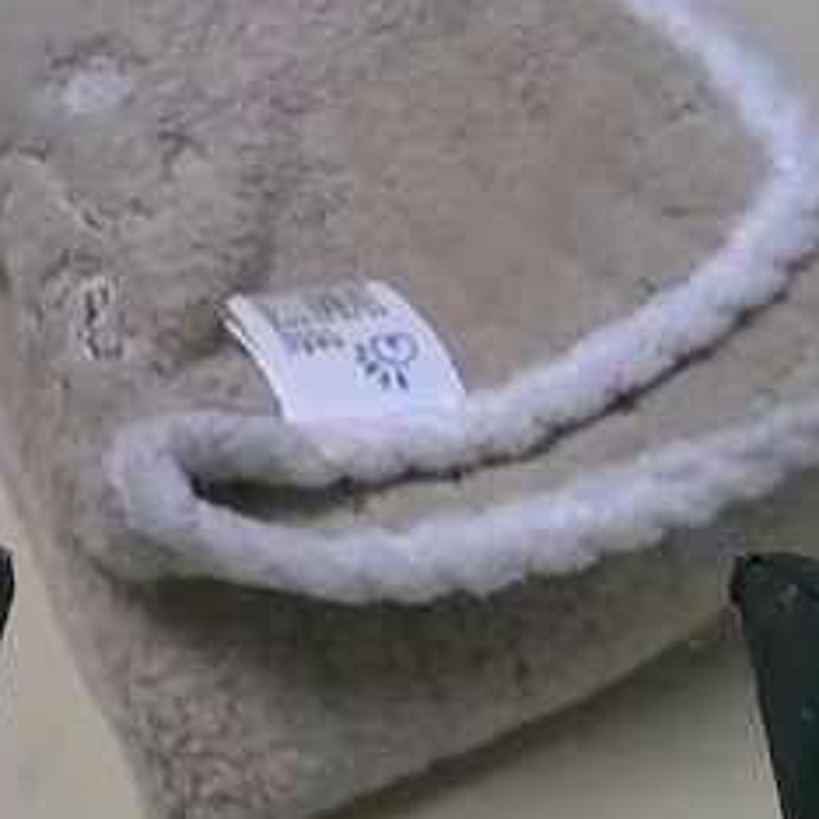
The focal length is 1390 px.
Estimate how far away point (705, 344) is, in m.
0.181
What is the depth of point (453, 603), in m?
0.181
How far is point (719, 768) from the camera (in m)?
0.191
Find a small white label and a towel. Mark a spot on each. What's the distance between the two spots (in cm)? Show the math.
Small white label: pixel (348, 351), depth ≈ 18.5 cm
Towel: pixel (386, 278), depth ≈ 19.6 cm
Offset across the image ≈ 1.3 cm
Depth offset = 19.6 - 18.5 = 1.1 cm
Straight-line distance = √(offset across the image² + depth offset²) = √(1.3² + 1.1²) = 1.7 cm
